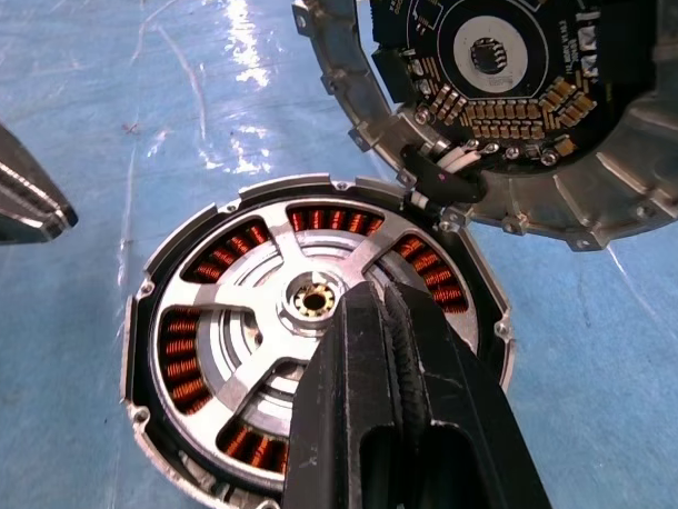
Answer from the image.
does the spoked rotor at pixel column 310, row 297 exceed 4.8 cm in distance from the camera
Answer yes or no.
Yes
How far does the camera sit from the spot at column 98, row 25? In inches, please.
11 in
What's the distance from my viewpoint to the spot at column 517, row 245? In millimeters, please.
160 mm
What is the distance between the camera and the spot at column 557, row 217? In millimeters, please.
100 mm
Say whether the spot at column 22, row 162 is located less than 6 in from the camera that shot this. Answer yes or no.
Yes
